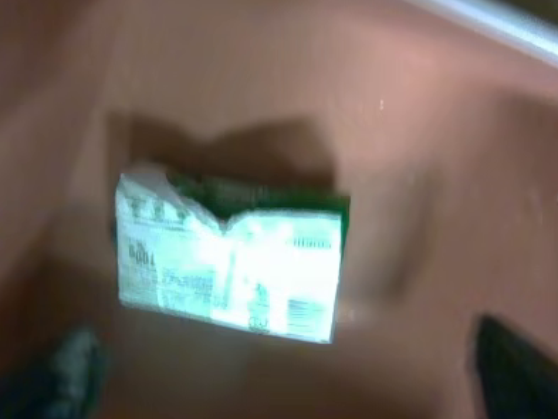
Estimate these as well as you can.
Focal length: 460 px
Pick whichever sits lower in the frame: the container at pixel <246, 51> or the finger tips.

the finger tips

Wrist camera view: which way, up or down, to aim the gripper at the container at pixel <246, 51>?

up

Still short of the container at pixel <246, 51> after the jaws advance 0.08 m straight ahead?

yes

